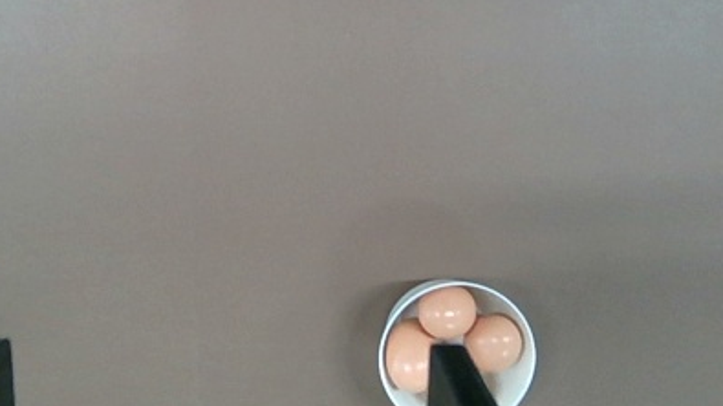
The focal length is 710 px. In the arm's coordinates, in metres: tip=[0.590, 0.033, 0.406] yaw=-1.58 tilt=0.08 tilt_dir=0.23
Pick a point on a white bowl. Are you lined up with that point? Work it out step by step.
White bowl: at (511, 383)
Going straight down, the gripper lands at: (265, 157)
Error right in the picture ~ 0.186 m
Error up in the picture ~ -0.172 m
Picture right, in the arm's axes = (cos(yaw), sin(yaw)) = (cos(-1.58), sin(-1.58)) = (-0.009, -1.000)
Picture up, in the arm's axes = (-sin(yaw), cos(yaw)) = (1.000, -0.009)
Move = error right * picture right + error up * picture up = 0.186 * (-0.009, -1.000) + (-0.172) * (1.000, -0.009) = (-0.174, -0.184) m
Goal = tip + move = (0.590, 0.033) + (-0.174, -0.184) = (0.416, -0.151) m
Distance to move = sqrt((-0.174)**2 + (-0.184)**2) = 0.253 m
Lined up (within 0.02 m)? 0.253 >= 0.02, so no
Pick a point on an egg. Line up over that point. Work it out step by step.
Egg: at (445, 309)
Going straight down, the gripper lands at: (265, 157)
Error right in the picture ~ 0.133 m
Error up in the picture ~ -0.111 m
Picture right, in the arm's axes = (cos(yaw), sin(yaw)) = (cos(-1.58), sin(-1.58)) = (-0.009, -1.000)
Picture up, in the arm's axes = (-sin(yaw), cos(yaw)) = (1.000, -0.009)
Move = error right * picture right + error up * picture up = 0.133 * (-0.009, -1.000) + (-0.111) * (1.000, -0.009) = (-0.112, -0.132) m
Goal = tip + move = (0.590, 0.033) + (-0.112, -0.132) = (0.478, -0.099) m
Distance to move = sqrt((-0.112)**2 + (-0.132)**2) = 0.173 m
Already lined up (within 0.02 m)? 0.173 >= 0.02, so no
